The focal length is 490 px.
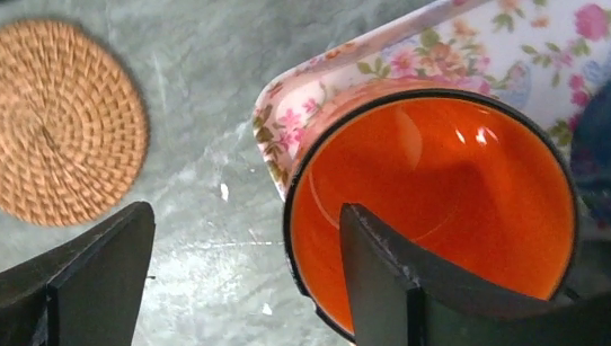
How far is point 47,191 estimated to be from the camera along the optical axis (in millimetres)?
231

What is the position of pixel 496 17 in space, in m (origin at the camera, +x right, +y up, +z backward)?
(0.084, 0.069, -0.220)

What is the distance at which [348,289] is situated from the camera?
0.13 m

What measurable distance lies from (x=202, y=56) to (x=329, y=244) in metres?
0.11

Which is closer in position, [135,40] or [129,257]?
[129,257]

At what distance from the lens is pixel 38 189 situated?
231mm

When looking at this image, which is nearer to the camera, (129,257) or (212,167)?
(129,257)

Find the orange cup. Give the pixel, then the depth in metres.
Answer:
(443, 186), 0.218 metres

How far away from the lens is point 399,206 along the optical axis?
22.5 centimetres

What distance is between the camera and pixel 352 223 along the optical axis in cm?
12.8

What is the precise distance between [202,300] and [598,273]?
0.19 meters

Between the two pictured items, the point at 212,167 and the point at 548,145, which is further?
the point at 212,167

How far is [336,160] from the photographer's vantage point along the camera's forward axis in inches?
8.22

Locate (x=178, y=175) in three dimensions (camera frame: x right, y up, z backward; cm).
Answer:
(-6.3, -0.1, -23.7)

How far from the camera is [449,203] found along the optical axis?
218mm

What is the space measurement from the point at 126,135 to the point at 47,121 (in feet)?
0.12

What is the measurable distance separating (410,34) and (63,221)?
0.19 meters

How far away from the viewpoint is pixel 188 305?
255 millimetres
